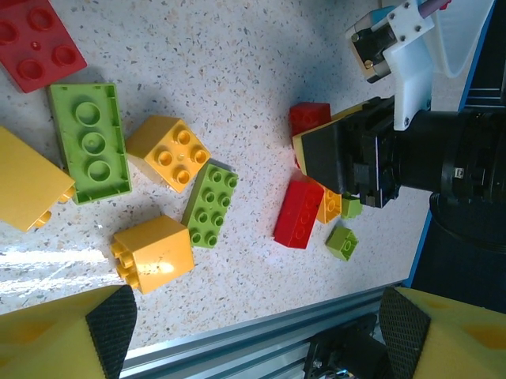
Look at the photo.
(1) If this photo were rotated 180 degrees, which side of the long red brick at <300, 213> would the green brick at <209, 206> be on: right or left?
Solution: right
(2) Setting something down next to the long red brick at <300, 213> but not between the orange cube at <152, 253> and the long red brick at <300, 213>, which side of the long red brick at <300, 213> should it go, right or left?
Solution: right
